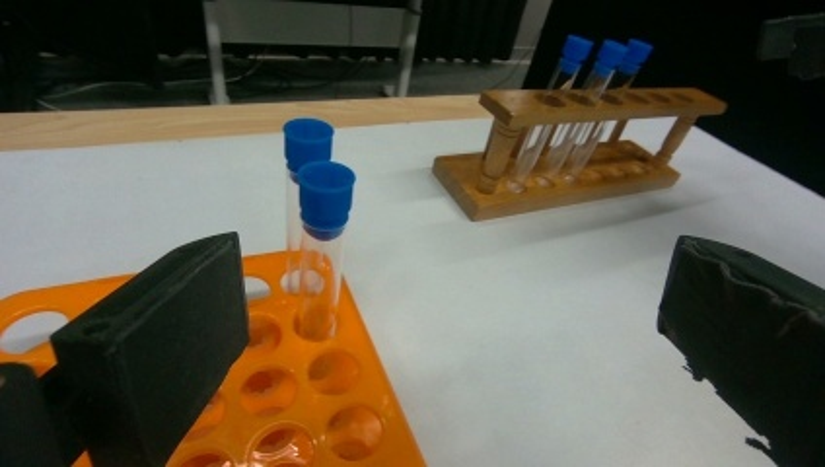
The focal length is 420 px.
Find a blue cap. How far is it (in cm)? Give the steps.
Position in the image: (308, 131)
Opposite edges: (284, 146), (330, 142)
Size in pixels = √((330 − 284)² + (146 − 142)²) = 46 px
Real size ≈ 1.5 cm
Distance = focal length × real size ÷ size in pixels = 420 × 1.5 ÷ 46 = 13.7 cm
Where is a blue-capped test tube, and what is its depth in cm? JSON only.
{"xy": [576, 47], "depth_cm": 26.6}
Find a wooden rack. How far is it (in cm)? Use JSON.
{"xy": [625, 170], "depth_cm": 39.0}
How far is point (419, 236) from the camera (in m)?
0.289
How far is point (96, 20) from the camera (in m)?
1.363
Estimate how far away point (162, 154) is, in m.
0.307
